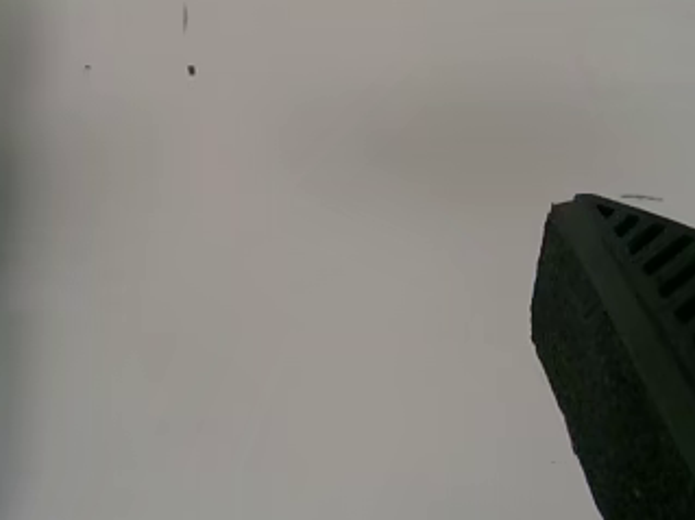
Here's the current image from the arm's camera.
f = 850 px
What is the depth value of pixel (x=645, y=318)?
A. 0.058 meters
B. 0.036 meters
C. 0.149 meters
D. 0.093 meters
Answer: D. 0.093 meters
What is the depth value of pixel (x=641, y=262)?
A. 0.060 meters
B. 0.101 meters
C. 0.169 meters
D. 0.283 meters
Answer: B. 0.101 meters
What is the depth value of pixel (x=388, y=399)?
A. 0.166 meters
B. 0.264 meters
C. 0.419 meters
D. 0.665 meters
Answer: C. 0.419 meters
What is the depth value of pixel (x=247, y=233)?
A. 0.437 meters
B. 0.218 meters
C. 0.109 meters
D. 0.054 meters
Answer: A. 0.437 meters
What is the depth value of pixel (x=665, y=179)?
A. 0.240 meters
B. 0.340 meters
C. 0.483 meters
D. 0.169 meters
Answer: C. 0.483 meters
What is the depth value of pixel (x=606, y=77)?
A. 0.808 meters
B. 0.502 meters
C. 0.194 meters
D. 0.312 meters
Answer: B. 0.502 meters
